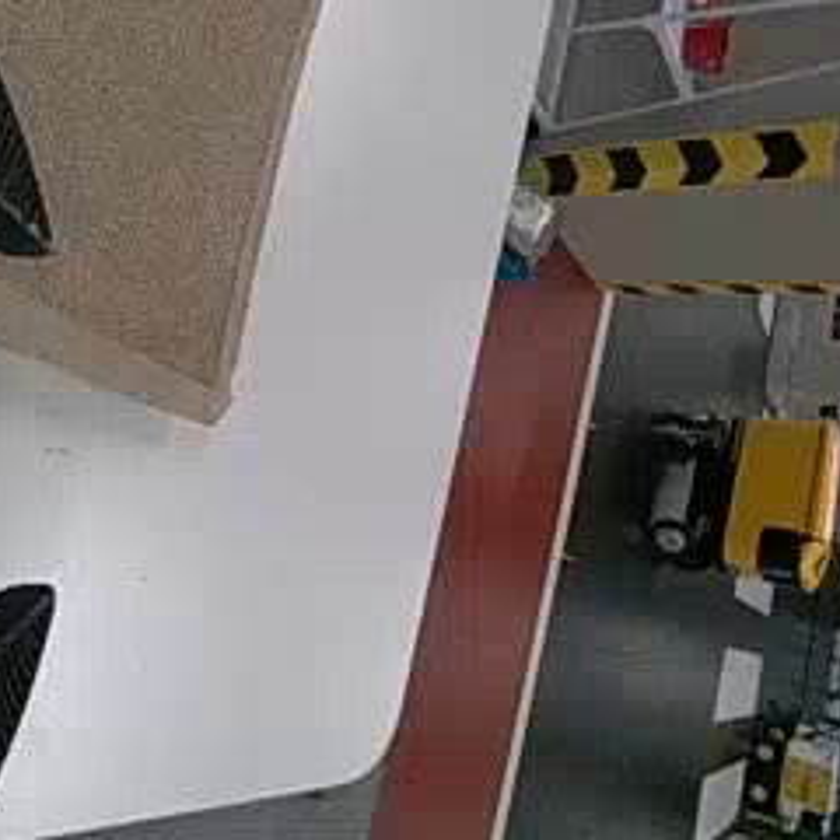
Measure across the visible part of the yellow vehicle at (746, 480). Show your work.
Real span ≈ 70.9 cm
Endpoints: (740, 570), (751, 420)
Span in the image = √((751 - 740)² + (570 - 420)²) = 150 px
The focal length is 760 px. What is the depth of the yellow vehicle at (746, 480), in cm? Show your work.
Depth = focal length · real span / span in the image = 760 · 70.9 / 150 = 359.2 cm
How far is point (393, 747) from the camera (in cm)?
208.5
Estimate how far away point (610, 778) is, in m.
3.67
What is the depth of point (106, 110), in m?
0.27
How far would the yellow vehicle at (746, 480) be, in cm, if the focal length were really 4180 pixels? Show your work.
Depth = focal length · real span / span in the image = 4180 · 70.9 / 150 = 1975.7 cm
